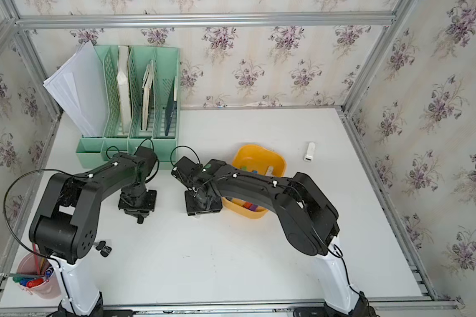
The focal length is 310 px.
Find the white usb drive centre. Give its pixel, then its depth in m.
(188, 222), 0.924 m
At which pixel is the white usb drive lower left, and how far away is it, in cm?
(139, 252), 102.6 cm
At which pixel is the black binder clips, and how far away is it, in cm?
(105, 252), 85.8 cm
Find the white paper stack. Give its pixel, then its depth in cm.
(80, 86), 96.5 cm
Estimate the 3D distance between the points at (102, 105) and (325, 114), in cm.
87.4
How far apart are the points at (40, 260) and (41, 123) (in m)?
0.566
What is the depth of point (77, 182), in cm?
54.1
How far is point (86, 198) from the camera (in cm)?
50.8
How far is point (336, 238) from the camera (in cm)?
58.0
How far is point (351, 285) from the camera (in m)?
0.616
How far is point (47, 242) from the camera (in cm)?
50.1
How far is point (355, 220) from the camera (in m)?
0.946
